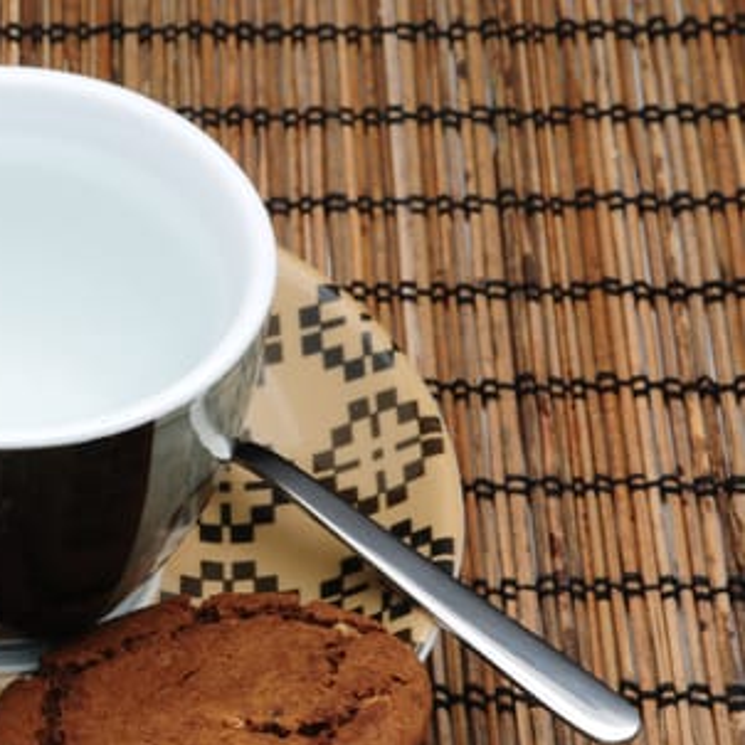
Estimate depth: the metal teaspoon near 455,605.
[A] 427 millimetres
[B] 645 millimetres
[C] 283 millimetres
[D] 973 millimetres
[A] 427 millimetres
